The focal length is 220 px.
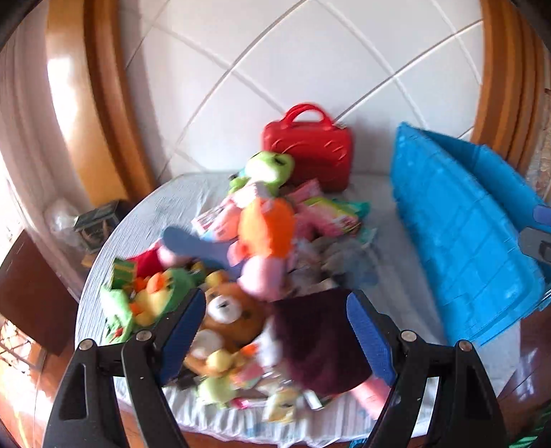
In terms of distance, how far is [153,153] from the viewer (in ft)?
2.85

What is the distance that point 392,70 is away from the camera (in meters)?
0.58

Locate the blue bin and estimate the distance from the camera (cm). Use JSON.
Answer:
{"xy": [460, 234], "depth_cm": 30.1}

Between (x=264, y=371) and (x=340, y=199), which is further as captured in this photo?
(x=340, y=199)

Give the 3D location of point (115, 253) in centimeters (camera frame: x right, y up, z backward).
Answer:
(-52.7, -9.0, -58.3)

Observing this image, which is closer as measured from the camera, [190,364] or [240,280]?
[190,364]

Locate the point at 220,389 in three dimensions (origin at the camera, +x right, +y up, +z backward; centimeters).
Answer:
(-9.1, -27.0, -27.8)

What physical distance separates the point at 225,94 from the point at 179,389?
89.4 centimetres

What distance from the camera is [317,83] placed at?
2.188 feet

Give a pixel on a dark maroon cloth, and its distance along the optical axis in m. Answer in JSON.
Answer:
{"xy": [318, 341], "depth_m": 0.290}

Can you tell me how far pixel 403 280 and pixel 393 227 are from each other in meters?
0.20

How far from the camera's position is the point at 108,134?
2.197 feet

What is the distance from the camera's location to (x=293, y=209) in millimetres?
589

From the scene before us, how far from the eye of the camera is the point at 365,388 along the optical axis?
260mm

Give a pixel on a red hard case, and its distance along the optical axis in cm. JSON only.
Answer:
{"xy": [310, 148], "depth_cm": 64.1}

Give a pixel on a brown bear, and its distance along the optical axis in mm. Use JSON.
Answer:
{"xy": [224, 308], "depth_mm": 311}

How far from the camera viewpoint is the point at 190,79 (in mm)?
660

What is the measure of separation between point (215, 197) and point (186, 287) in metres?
0.45

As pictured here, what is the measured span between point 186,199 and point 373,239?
0.66 m

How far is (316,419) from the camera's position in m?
0.27

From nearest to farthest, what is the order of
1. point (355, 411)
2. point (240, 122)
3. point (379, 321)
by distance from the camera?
point (379, 321), point (355, 411), point (240, 122)

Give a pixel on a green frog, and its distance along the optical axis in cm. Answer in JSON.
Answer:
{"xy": [270, 169], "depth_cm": 57.0}
